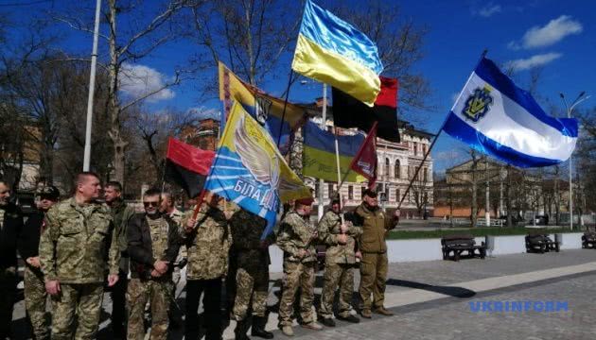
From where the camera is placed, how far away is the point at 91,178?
4.98 metres

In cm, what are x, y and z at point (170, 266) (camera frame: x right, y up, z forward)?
(-149, -114, 557)

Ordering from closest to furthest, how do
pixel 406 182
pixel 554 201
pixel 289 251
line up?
pixel 289 251, pixel 554 201, pixel 406 182

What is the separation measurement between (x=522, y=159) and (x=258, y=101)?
461 cm

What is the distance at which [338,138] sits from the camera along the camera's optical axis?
8648 millimetres

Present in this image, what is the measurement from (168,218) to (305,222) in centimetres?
201

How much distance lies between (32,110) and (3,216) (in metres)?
25.8

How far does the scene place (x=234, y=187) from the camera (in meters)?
5.50

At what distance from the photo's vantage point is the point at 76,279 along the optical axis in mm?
4773

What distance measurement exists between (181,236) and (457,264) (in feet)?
40.3

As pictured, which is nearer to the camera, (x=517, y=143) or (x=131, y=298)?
(x=131, y=298)

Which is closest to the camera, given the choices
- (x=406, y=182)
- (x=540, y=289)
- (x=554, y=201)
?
(x=540, y=289)

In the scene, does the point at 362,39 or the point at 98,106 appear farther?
the point at 98,106

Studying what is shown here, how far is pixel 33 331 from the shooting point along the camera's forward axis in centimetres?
581

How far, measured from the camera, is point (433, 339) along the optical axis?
6.44m

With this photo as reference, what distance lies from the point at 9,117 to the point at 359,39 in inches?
826

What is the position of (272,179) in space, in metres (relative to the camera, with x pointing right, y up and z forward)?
(-0.31, -0.12, 5.80)

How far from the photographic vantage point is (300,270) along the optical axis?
6742mm

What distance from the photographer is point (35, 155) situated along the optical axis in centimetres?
3428

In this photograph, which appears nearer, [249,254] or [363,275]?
[249,254]

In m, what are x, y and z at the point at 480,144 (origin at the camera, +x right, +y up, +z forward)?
(3.12, 0.45, 8.16)

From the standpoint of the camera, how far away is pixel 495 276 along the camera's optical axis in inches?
508

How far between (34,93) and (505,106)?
2775 centimetres
